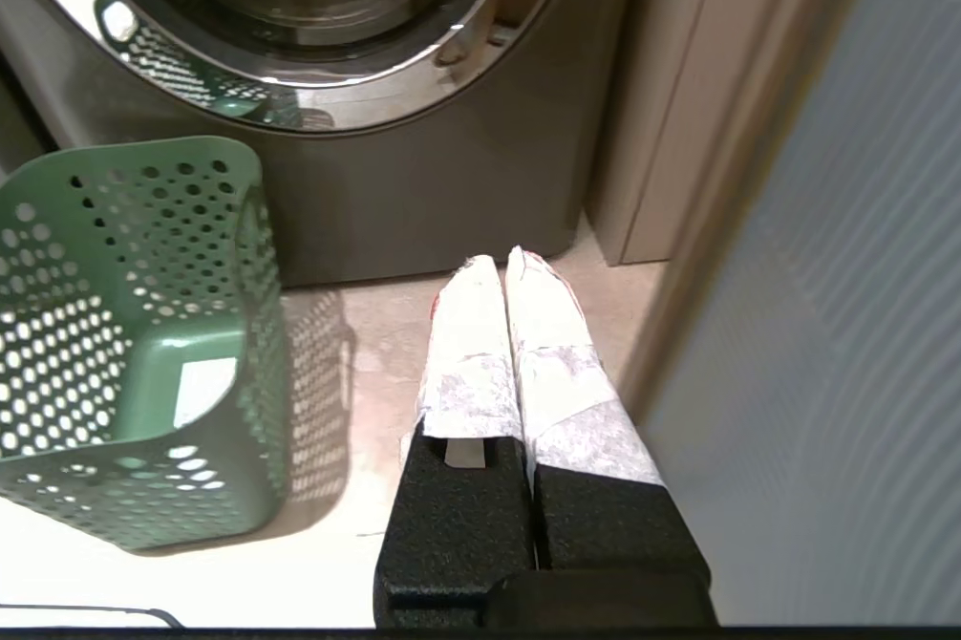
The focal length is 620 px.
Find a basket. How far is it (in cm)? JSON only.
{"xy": [96, 335], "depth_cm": 78.5}
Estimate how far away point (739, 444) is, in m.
0.503
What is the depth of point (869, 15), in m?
0.318
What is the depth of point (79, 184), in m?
0.711
